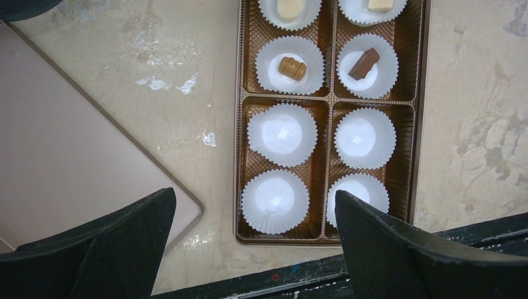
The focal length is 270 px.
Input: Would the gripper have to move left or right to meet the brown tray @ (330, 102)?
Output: right
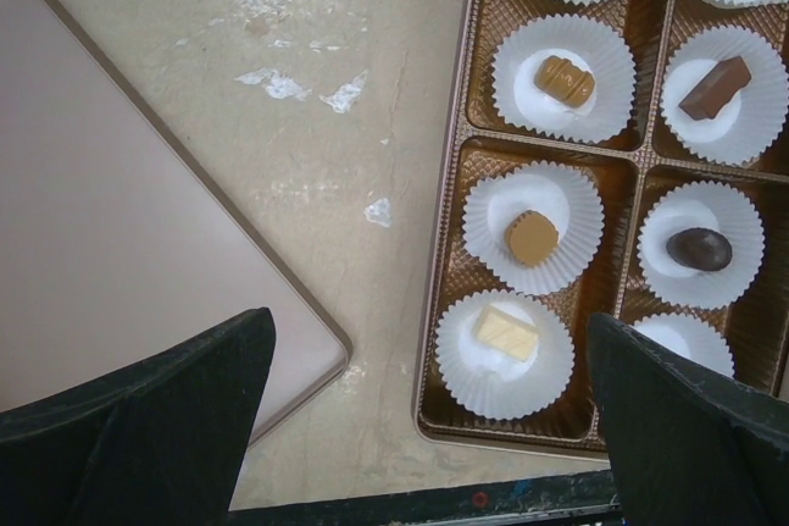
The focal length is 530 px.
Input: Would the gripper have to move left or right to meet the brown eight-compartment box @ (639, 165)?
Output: right
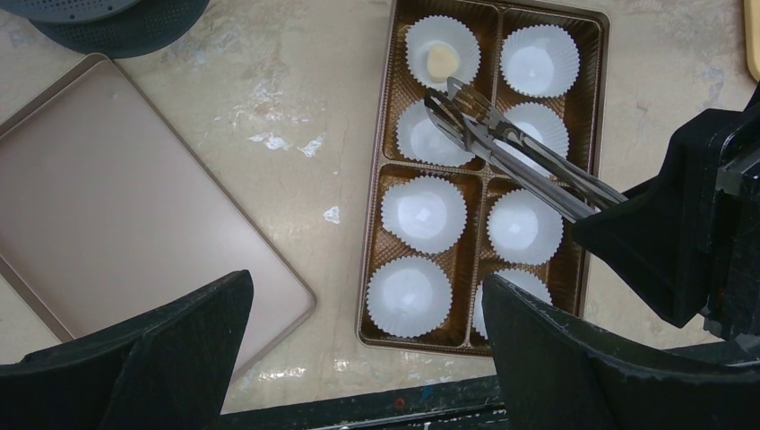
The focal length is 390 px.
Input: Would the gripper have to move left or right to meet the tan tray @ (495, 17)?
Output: right
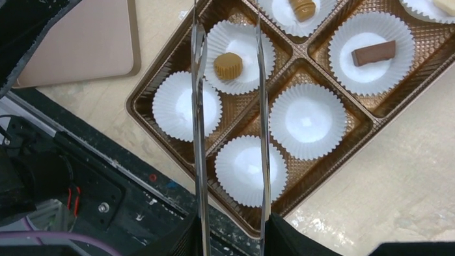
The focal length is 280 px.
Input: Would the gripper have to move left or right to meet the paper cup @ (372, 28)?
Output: right
